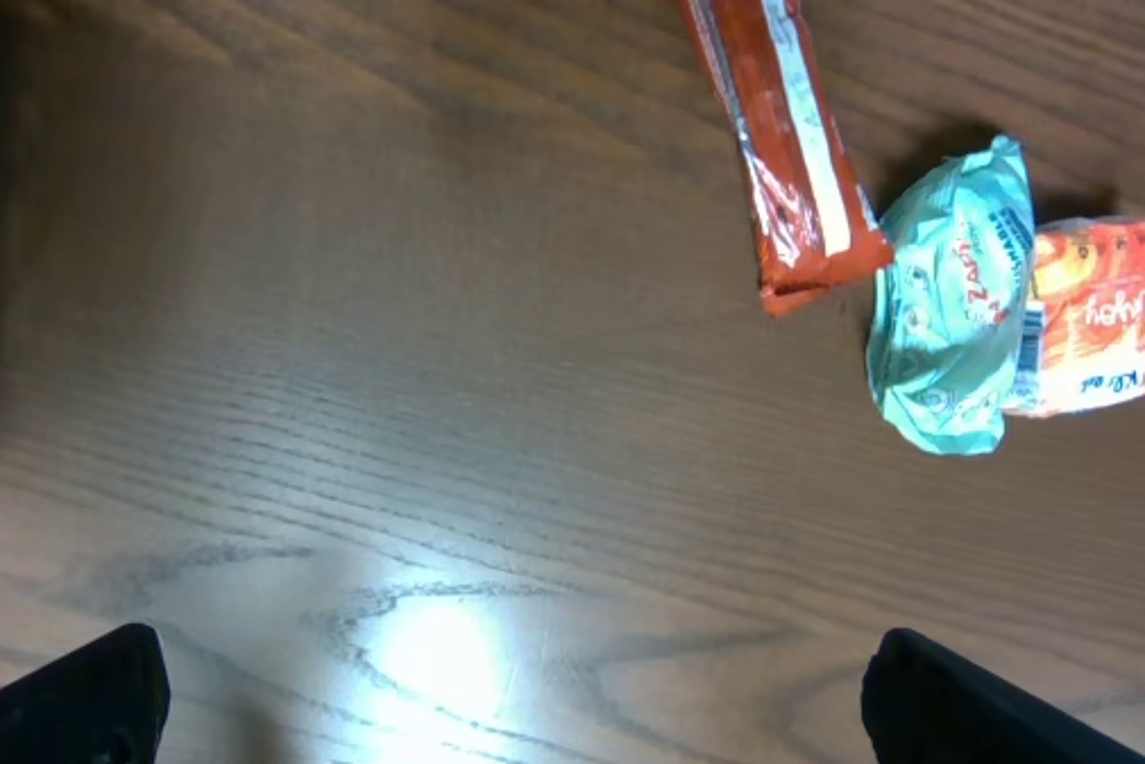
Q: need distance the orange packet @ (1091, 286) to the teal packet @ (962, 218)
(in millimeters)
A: 65 millimeters
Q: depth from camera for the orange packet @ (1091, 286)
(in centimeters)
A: 28.0 centimeters
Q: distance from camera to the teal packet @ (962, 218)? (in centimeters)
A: 26.6 centimeters
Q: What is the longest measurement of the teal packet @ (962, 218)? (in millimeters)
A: 117 millimeters
